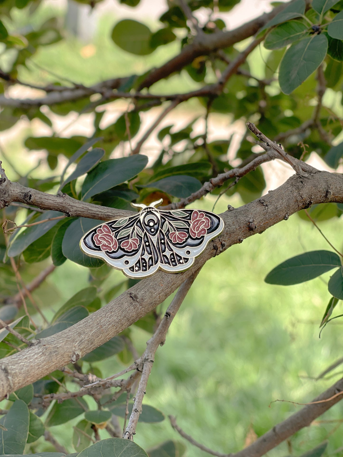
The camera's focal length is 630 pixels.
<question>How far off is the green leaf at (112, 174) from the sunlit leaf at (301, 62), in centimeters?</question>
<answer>8.8 cm.</answer>
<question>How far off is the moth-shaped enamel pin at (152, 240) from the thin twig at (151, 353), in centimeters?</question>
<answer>4.0 cm.</answer>
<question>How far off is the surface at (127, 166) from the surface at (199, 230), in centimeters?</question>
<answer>5.1 cm.</answer>
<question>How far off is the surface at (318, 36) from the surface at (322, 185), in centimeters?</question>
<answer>6.7 cm.</answer>
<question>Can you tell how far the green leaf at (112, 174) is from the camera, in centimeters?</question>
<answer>25.1 cm.</answer>
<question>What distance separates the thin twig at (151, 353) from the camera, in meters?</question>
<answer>0.212 m.</answer>
